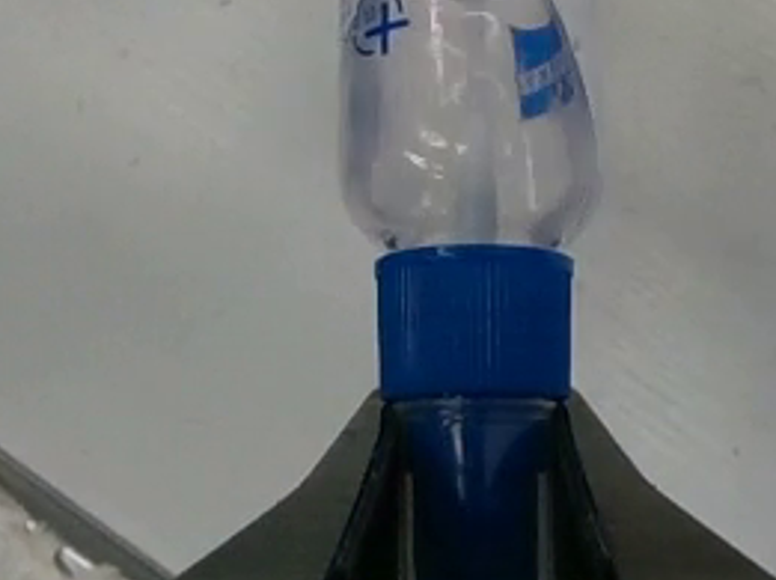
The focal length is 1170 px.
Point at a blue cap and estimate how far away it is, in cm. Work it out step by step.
Pixel: (471, 316)
Edge pixels: (380, 323), (570, 320)
Size in the image = sqrt((570 - 380)^2 + (323 - 320)^2) = 190 px
Physical size ≈ 2.1 cm
Depth = focal length * physical size / size in the image = 1170 * 2.1 / 190 = 12.9 cm
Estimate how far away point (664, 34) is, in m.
0.309
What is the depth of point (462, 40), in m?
0.130
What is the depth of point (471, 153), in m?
0.129
